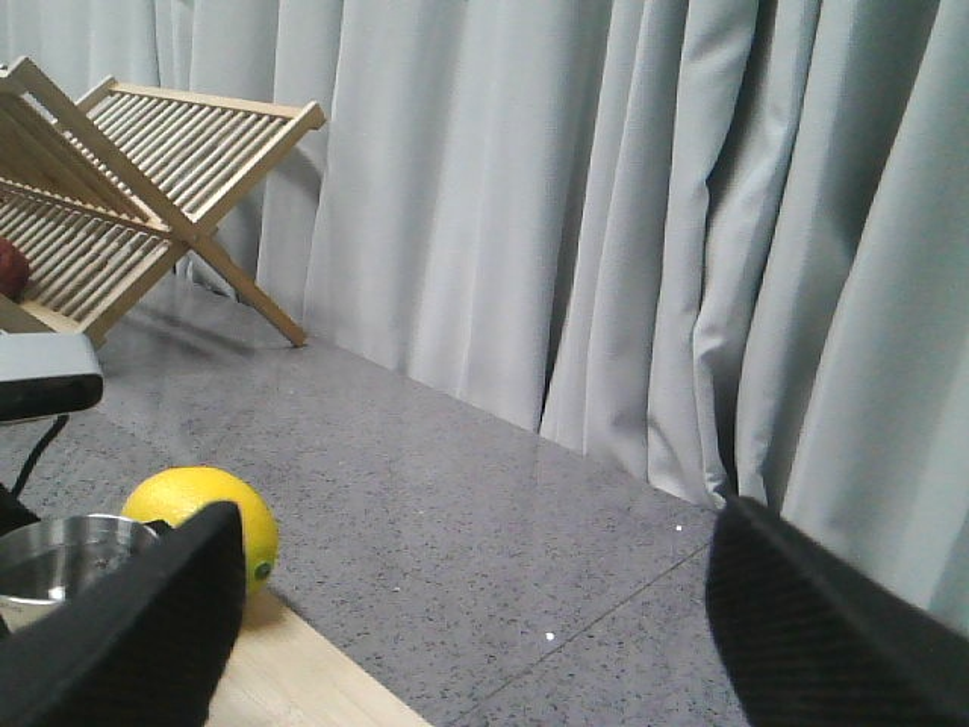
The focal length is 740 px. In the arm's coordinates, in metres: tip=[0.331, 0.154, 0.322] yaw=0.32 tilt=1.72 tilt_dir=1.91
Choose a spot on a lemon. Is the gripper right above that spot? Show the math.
Lemon: pixel (173, 492)
Where the gripper would land: below the picture
Error right in the picture ≈ -0.142 m
Error up in the picture ≈ 0.232 m
Picture right, in the arm's axes = (cos(yaw), sin(yaw)) = (cos(0.32), sin(0.32)) = (0.949, 0.315)
Picture up, in the arm's axes = (-sin(yaw), cos(yaw)) = (-0.315, 0.949)
Move = error right × picture right + error up × picture up = -0.142 × (0.949, 0.315) + 0.232 × (-0.315, 0.949) = (-0.208, 0.175) m
Target = tip + move = (0.331, 0.154) + (-0.208, 0.175) = (0.123, 0.329) m
Distance to move = √((-0.208)² + 0.175²) = 0.272 m
Lined up (within 0.02 m)? 0.272 ≥ 0.02, so no
